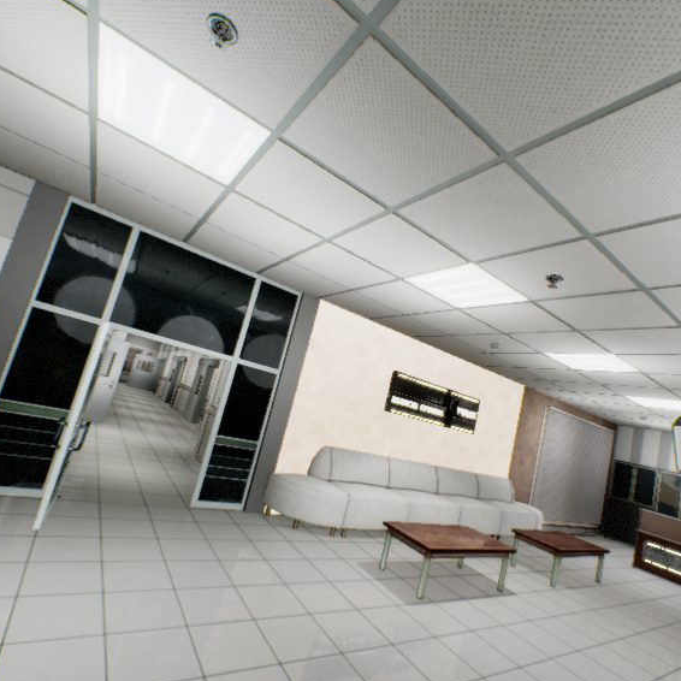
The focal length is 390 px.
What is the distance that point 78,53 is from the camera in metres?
2.31

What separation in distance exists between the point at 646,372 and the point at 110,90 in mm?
6895

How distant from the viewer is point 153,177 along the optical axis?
355 cm

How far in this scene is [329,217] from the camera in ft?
11.2

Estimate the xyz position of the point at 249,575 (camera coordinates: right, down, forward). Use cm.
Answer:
(-85, 222, 356)

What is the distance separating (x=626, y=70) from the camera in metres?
1.56

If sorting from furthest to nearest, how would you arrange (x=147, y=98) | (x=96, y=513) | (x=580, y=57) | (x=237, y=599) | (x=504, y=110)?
(x=96, y=513), (x=237, y=599), (x=147, y=98), (x=504, y=110), (x=580, y=57)

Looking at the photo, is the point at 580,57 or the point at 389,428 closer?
the point at 580,57

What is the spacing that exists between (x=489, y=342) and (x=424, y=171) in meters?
4.13

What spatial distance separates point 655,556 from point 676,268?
7.74m

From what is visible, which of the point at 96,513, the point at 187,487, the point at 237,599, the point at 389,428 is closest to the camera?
the point at 237,599

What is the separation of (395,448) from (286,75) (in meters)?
5.99

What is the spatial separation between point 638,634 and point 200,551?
5.09m

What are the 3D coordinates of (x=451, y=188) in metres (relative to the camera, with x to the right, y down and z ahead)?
(0.74, -1.00, 2.58)

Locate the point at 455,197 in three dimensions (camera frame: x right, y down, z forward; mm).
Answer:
(795, -974, 2667)

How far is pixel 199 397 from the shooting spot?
14.0 metres

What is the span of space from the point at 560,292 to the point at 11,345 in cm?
561

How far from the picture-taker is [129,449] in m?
7.49

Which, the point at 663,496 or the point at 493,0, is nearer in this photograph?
the point at 493,0

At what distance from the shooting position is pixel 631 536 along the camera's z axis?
995cm

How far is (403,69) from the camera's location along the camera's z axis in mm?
1835

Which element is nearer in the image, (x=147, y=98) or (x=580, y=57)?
(x=580, y=57)

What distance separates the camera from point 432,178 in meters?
2.53
